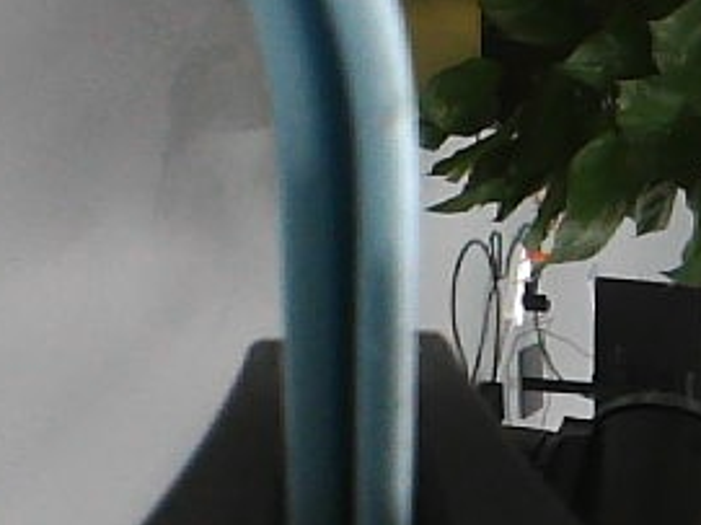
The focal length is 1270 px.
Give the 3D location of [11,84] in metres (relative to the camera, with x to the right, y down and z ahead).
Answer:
(-0.383, -0.200, 1.430)

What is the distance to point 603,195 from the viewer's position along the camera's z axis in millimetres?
1915

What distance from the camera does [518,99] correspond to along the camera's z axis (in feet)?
6.378

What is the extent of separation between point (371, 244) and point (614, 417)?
0.381 m

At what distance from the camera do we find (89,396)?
5.174ft

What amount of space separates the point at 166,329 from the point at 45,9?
46.9 centimetres

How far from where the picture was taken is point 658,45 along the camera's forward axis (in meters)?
1.692

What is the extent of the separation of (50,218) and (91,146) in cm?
11.5

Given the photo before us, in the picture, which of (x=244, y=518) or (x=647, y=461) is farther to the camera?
(x=647, y=461)

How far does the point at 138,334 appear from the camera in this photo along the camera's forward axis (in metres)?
1.658

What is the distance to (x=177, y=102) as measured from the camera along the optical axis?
1.725m

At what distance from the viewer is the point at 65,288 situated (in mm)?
1528

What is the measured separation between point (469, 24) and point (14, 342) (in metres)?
0.891

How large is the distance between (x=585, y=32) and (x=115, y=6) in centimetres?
68.0

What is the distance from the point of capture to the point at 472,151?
6.655 feet

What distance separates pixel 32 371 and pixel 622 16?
0.924 metres

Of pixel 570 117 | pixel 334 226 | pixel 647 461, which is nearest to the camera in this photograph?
pixel 334 226

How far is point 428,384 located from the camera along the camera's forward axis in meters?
0.117

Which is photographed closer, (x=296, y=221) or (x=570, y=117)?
(x=296, y=221)

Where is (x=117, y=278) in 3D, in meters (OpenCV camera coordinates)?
(-0.293, 0.020, 1.619)

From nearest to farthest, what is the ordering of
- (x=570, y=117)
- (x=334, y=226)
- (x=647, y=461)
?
(x=334, y=226) → (x=647, y=461) → (x=570, y=117)

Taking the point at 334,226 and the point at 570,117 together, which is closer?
the point at 334,226

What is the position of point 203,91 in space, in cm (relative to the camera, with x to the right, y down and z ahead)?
(-20.9, -23.9, 178.6)
